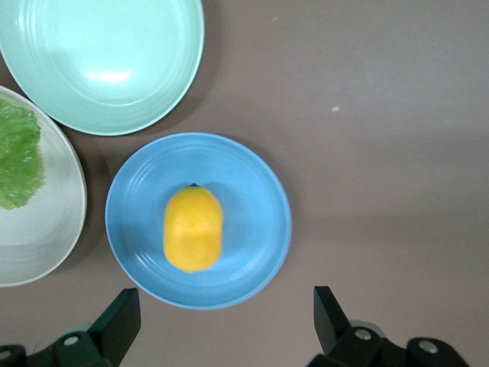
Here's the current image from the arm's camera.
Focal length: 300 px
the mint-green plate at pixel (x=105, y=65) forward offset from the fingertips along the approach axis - 15 centimetres.
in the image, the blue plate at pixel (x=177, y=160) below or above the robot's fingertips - Above.
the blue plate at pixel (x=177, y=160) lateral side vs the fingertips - Left.
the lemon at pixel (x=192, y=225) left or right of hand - Left.
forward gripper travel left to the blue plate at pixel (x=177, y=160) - 15 centimetres.
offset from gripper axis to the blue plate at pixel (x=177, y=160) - Left by 6 centimetres, up by 7 centimetres.
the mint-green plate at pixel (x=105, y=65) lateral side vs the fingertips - Left.
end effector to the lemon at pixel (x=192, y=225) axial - 11 centimetres.
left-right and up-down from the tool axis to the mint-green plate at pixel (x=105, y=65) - Left by 13 centimetres, up by 16 centimetres.
